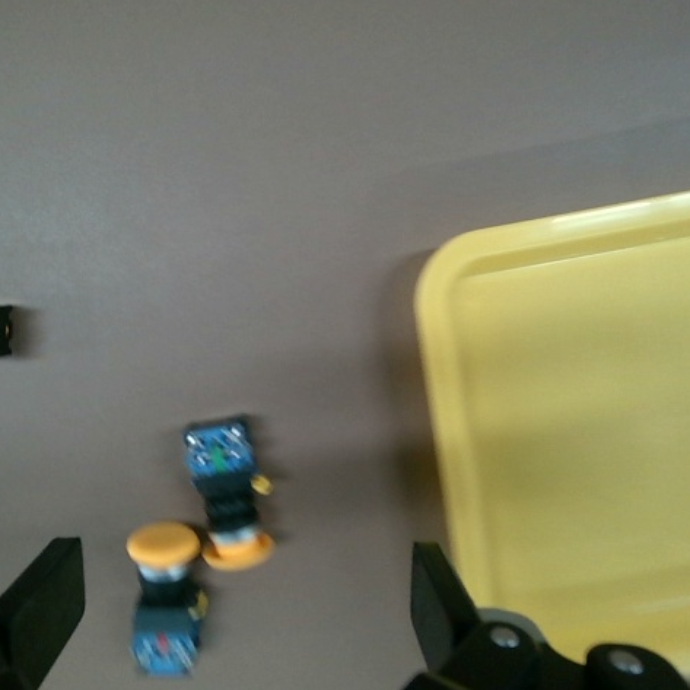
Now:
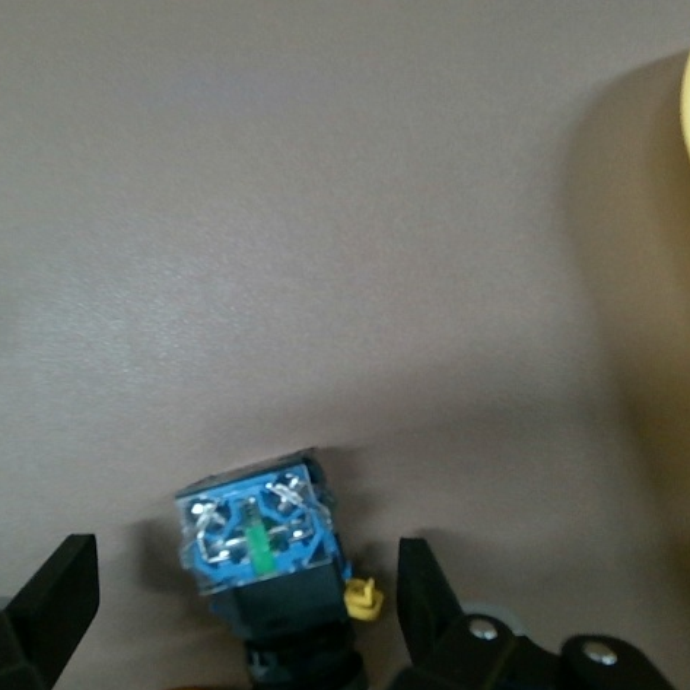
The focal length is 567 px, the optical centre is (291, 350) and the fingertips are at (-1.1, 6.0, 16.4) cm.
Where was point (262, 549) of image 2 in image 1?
[219, 460]
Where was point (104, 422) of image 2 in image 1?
[137, 387]
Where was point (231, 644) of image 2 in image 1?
[199, 499]
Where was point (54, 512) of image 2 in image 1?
[111, 431]
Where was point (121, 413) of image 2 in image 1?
[147, 384]
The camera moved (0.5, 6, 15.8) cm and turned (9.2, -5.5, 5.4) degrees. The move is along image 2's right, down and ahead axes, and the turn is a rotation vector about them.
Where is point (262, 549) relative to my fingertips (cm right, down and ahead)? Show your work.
Match in image 1: (219, 460)
Lens distortion: small, but the shift is too small to rely on once the turn is undone
Estimated depth ≈ 13.6 cm
Right of the camera = (x − centre x) × depth / focal length = (262 − 291) × 13.6 / 567 = -0.7 cm
Down from the camera = (y − centre y) × depth / focal length = (549 − 350) × 13.6 / 567 = 4.8 cm
From the fingertips = (right, down, depth) − fingertips = (-0.7, 4.8, 13.6) − (-1.1, 6.0, 16.4) = (0.4, -1.2, -2.8) cm
Would the fingertips close on that exact spot? maybe
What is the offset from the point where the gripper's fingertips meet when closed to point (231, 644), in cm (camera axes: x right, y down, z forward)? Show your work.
Match in image 1: (199, 499)
Lens distortion: small
Without the rotation = (199, 499) rotated by (-9.2, 5.5, -5.4) degrees = (270, 605)
Parallax in x = 270 − 231 = 39 px
Pixels from centre = 270 − 291 = -21 px
Depth = (focal length × move right − pixels from centre × move ahead) / parallax = (567 × 0.5 − (-21) × 15.8) / 39 = (283.5 − (-331.8)) / 39 = 615.3 / 39 = 15.8 cm
Right of the camera = (x − centre x) × depth / focal length = (231 − 291) × 15.8 / 567 = -1.7 cm
Down from the camera = (y − centre y) × depth / focal length = (644 − 350) × 15.8 / 567 = 8.2 cm
From the fingertips = (right, down, depth) − fingertips = (-1.7, 8.2, 15.8) − (-1.1, 6.0, 16.4) = (-0.6, 2.2, -0.6) cm
Would the fingertips close on that exact spot? no
